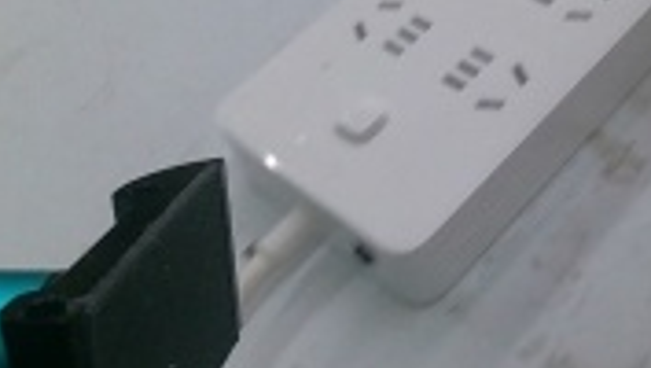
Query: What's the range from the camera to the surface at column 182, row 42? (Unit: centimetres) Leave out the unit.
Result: 32.4
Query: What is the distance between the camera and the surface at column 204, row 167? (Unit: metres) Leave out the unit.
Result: 0.102
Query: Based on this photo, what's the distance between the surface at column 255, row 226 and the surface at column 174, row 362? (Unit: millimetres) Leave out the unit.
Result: 171
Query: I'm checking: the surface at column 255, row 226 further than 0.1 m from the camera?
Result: yes
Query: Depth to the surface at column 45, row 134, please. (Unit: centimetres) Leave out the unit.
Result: 31.4
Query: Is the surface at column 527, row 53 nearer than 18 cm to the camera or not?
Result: no
